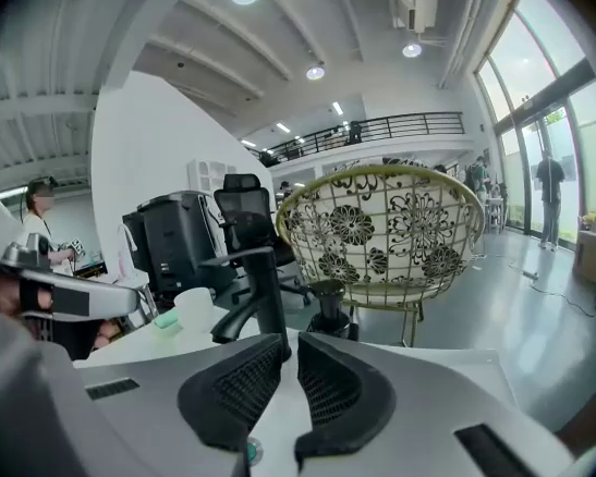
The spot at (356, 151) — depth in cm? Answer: Approximately 485 cm.
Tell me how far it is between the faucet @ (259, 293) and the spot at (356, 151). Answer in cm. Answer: I get 579 cm.
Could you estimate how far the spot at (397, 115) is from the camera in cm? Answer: Approximately 391 cm.
